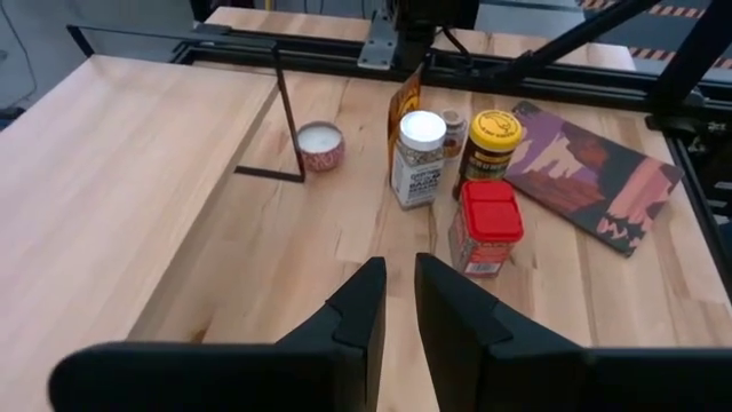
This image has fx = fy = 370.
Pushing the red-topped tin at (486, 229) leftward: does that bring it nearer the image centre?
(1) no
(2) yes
2

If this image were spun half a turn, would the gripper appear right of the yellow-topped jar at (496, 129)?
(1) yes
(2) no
1

